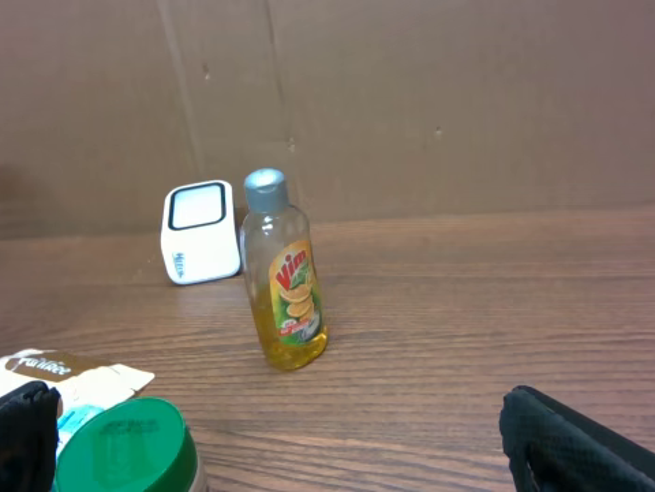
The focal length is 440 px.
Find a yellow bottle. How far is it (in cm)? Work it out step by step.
Pixel: (274, 231)
Opposite edges: (261, 169), (297, 367)
Span in pixels = sqrt((297 - 261)**2 + (367 - 169)**2) = 201 px
Real span ~ 16.5 cm
Depth = focal length * real span / span in pixels = 440 * 16.5 / 201 = 36.1 cm
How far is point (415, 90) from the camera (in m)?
0.534
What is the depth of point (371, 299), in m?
0.444
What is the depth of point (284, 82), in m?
0.568
